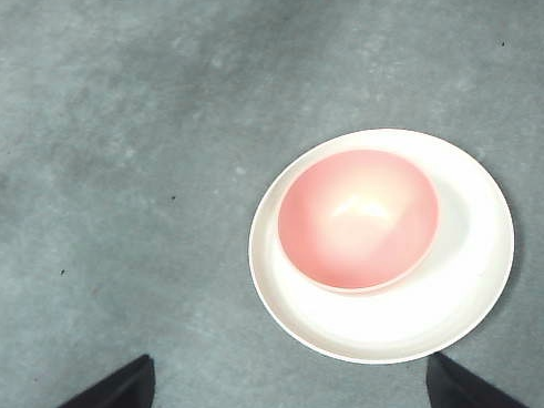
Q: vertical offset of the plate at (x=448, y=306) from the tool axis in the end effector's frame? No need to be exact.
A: 102mm down.
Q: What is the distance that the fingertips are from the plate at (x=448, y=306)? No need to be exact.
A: Approximately 276mm.
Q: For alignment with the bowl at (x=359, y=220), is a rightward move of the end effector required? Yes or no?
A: Yes.
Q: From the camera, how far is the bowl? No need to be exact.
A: Approximately 427mm.
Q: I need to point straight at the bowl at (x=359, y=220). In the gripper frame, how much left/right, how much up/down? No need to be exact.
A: 59mm right, 58mm down.
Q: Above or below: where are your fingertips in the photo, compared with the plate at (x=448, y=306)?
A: Below.
